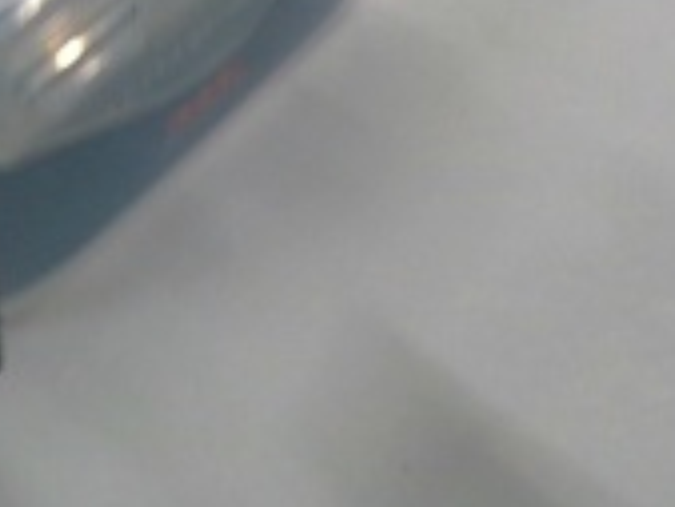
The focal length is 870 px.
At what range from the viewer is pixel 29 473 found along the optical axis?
14.8 centimetres

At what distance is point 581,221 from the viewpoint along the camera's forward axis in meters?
0.168

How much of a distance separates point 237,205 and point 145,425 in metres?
0.045

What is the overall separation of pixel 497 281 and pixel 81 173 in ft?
0.261

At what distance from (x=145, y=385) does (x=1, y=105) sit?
0.065m

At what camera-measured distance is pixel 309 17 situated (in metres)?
0.187

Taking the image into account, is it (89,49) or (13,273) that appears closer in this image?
(89,49)

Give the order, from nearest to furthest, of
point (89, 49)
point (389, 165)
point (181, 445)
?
point (89, 49), point (181, 445), point (389, 165)

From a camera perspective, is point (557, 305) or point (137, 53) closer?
point (137, 53)

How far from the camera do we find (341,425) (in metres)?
0.152

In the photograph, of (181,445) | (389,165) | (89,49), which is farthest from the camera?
(389,165)

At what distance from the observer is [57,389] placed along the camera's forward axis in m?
0.154

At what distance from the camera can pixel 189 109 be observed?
17.3 cm

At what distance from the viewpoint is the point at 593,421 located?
151mm

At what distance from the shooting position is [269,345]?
158 millimetres

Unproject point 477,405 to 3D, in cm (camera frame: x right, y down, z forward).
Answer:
(2.4, 2.5, 15.3)

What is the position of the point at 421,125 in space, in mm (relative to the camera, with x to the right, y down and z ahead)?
(17, -26, 178)

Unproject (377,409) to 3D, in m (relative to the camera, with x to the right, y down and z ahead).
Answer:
(0.007, 0.026, 0.153)

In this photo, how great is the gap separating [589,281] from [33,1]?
0.108 meters

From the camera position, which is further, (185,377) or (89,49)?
(185,377)

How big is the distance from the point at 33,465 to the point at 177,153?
6.5cm

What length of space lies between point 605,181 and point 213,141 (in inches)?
3.08

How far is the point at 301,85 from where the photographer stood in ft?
0.599
